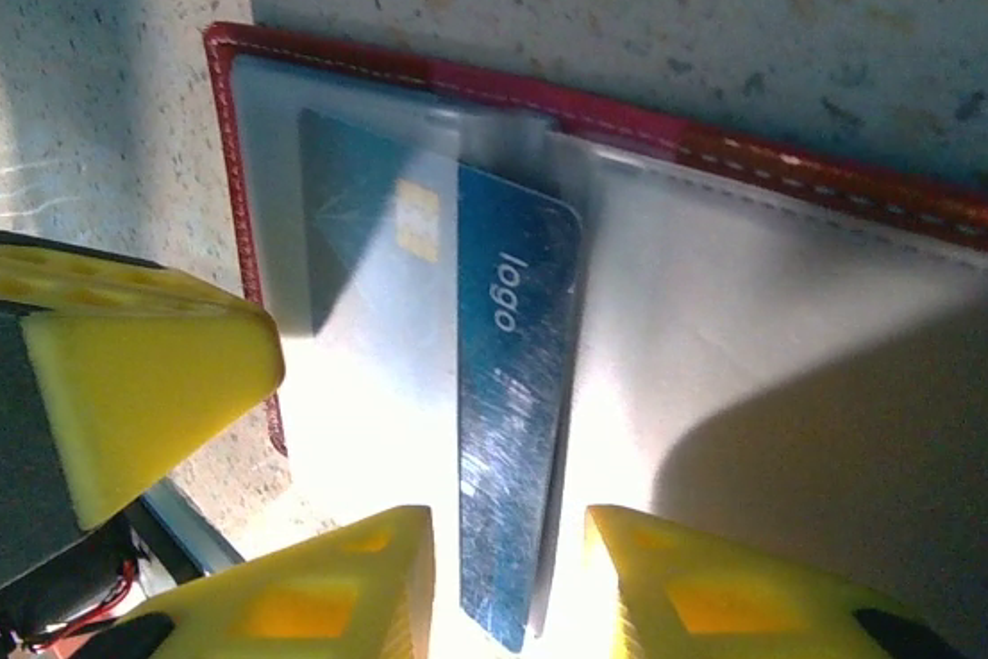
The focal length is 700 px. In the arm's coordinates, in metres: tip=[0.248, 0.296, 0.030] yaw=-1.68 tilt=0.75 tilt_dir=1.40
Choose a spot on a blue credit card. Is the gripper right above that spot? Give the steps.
Blue credit card: pixel (513, 363)
Going straight down, the gripper lands at: (583, 479)
Offset right in the picture ≈ -0.012 m
Offset up in the picture ≈ 0.017 m
Picture right, in the arm's axes = (cos(yaw), sin(yaw)) = (cos(-1.68), sin(-1.68)) = (-0.109, -0.994)
Picture up, in the arm's axes = (-sin(yaw), cos(yaw)) = (0.994, -0.109)
Move = offset right × picture right + offset up × picture up = -0.012 × (-0.109, -0.994) + 0.017 × (0.994, -0.109) = (0.018, 0.010) m
Goal = tip + move = (0.248, 0.296) + (0.018, 0.010) = (0.266, 0.306) m
Length of the move = √(0.018² + 0.010²) = 0.021 m
Lined up (within 0.02 m)? 0.021 ≥ 0.02, so no
